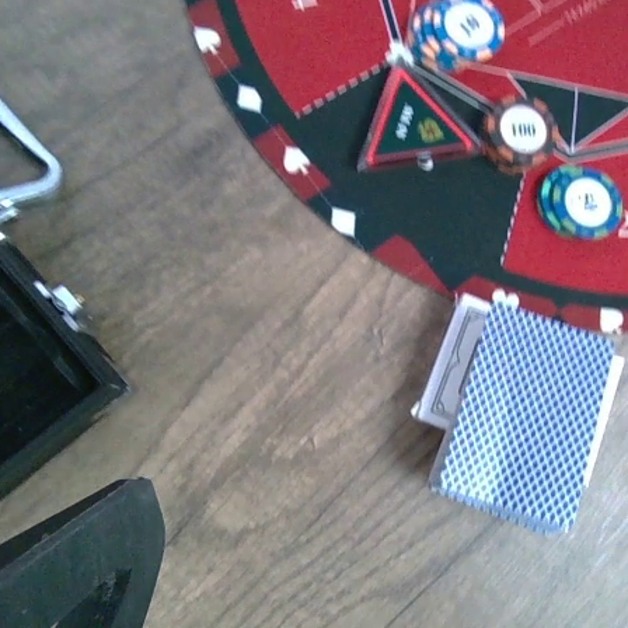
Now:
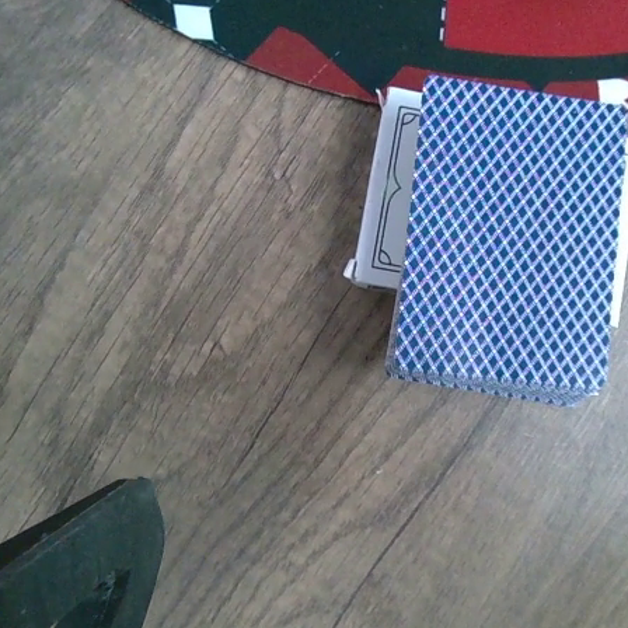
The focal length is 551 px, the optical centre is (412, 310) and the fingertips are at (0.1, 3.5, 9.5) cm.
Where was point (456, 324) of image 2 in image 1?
[483, 463]
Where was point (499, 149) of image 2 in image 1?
[529, 355]
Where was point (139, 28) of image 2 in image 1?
[306, 218]
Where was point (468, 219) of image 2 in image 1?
[502, 396]
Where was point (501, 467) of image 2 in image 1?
[489, 571]
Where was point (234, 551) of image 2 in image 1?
[288, 595]
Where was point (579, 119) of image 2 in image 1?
[583, 345]
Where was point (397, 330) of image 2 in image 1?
[444, 459]
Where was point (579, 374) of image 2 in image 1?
[557, 514]
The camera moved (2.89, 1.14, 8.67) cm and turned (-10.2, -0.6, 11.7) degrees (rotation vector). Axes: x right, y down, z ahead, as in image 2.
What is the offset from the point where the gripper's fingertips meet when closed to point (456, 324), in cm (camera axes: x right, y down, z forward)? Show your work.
In image 1: (483, 463)
Lens distortion: small
Without the rotation = (483, 463) rotated by (10.2, 0.6, -11.7) degrees = (506, 345)
Shift in x = 506 - 456 = 50 px
Pixels from centre = 506 - 412 = 94 px
Depth = (focal length * move right - pixels from centre * move ahead) / shift = (551 * 2.89 - 94 * 8.67) / 50 = (1592.39 - 814.98) / 50 = 777.41 / 50 = 15.5 cm
Right of the camera = (x - centre x) * depth / focal length = (456 - 412) * 15.5 / 551 = 1.2 cm
Down from the camera = (y - centre y) * depth / focal length = (324 - 310) * 15.5 / 551 = 0.4 cm
From the fingertips = (right, down, depth) - fingertips = (1.2, 0.4, 15.5) - (0.1, 3.5, 9.5) = (1.1, -3.1, 6.0) cm
Would the fingertips close on that exact spot? no
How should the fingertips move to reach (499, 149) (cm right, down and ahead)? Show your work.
In image 1: (529, 355)
Lens distortion: small
Without the rotation = (529, 355) rotated by (10.2, 0.6, -11.7) degrees = (532, 232)
Shift in y = 232 - 149 = 83 px
Pixels from centre = 232 - 310 = -78 px
Depth = (focal length * move down - pixels from centre * move ahead) / shift = (551 * 1.14 - (-78) * 8.67) / 83 = (628.14 - (-676.26)) / 83 = 1304.4 / 83 = 15.7 cm
Right of the camera = (x - centre x) * depth / focal length = (499 - 412) * 15.7 / 551 = 2.5 cm
Down from the camera = (y - centre y) * depth / focal length = (149 - 310) * 15.7 / 551 = -4.6 cm
From the fingertips = (right, down, depth) - fingertips = (2.5, -4.6, 15.7) - (0.1, 3.5, 9.5) = (2.4, -8.1, 6.2) cm
Would the fingertips close on that exact spot? no
